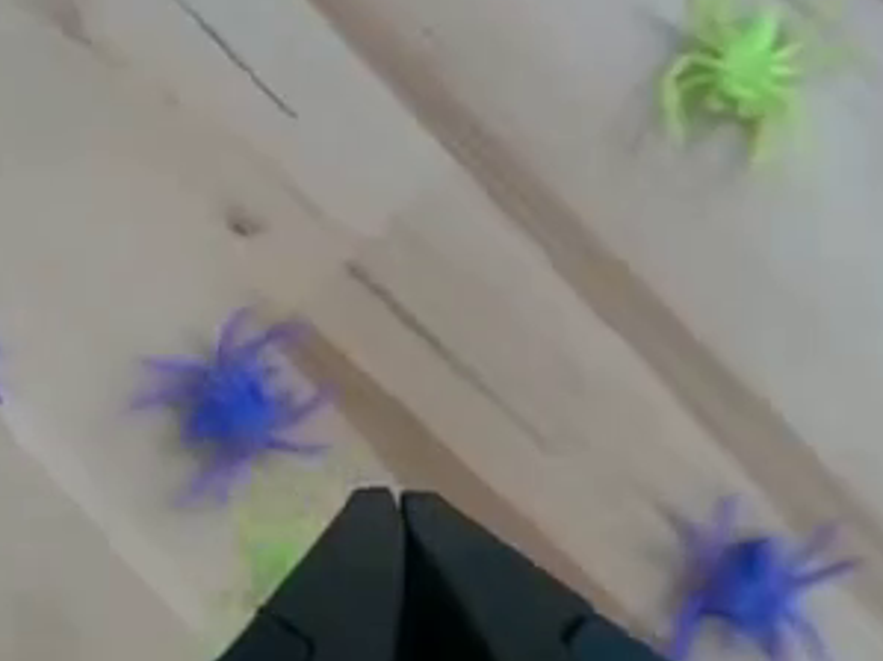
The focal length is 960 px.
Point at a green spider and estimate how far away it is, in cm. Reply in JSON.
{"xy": [733, 75], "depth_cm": 15.9}
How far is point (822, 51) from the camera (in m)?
0.159
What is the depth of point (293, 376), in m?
0.163
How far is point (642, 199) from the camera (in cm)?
16.1
